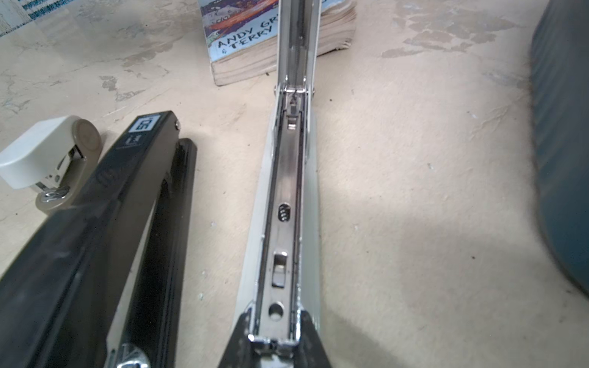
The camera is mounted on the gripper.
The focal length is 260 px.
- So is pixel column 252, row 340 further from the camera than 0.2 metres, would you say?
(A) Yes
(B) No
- B
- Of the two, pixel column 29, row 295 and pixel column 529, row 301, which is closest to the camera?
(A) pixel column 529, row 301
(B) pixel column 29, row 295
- B
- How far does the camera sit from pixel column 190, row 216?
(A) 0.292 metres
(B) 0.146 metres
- B
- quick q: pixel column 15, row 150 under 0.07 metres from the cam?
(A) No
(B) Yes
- A
